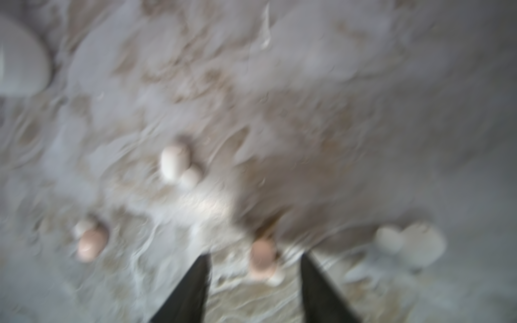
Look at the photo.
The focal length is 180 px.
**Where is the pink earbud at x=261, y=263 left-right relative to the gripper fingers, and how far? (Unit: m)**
right 0.005m

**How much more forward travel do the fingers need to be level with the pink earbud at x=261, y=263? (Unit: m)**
0.009m

